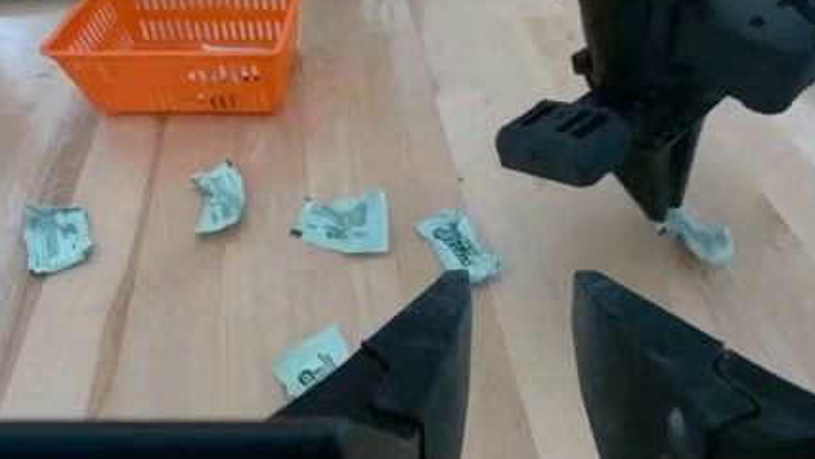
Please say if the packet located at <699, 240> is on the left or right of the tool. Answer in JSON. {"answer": "right"}
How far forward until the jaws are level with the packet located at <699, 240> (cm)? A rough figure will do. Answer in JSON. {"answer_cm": 23}
